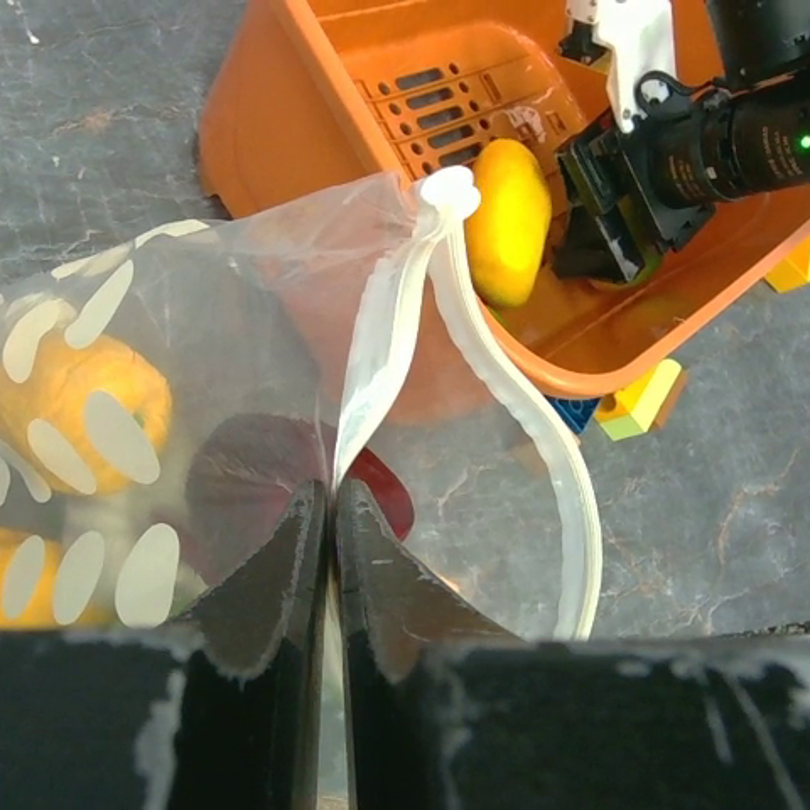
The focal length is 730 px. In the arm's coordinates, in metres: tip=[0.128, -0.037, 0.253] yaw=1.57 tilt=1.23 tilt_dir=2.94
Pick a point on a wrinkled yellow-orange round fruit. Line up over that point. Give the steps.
Wrinkled yellow-orange round fruit: pixel (73, 372)
Where the gripper would land: (95, 578)
Offset right in the picture ≈ -0.042 m
Offset up in the picture ≈ 0.047 m
Picture right, in the arm's axes = (cos(yaw), sin(yaw)) = (cos(1.57), sin(1.57)) = (0.001, 1.000)
Picture up, in the arm's axes = (-sin(yaw), cos(yaw)) = (-1.000, 0.001)
Move = offset right × picture right + offset up × picture up = -0.042 × (0.001, 1.000) + 0.047 × (-1.000, 0.001) = (-0.047, -0.042) m
Target = tip + move = (0.128, -0.037) + (-0.047, -0.042) = (0.081, -0.079) m
Length of the move = √((-0.047)² + (-0.042)²) = 0.063 m
Lined up before moving (within 0.02 m)? 0.063 ≥ 0.02, so no
